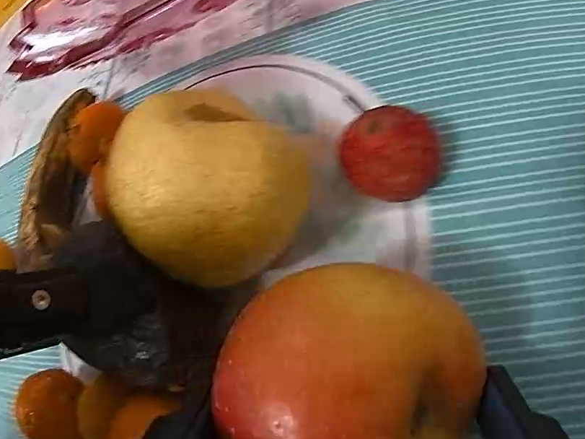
**Question:** How broad is the red apple at (390, 151)?
**Answer:** 3.3 centimetres.

**Question:** What's the depth to the yellow pear?
**Answer:** 11.5 centimetres.

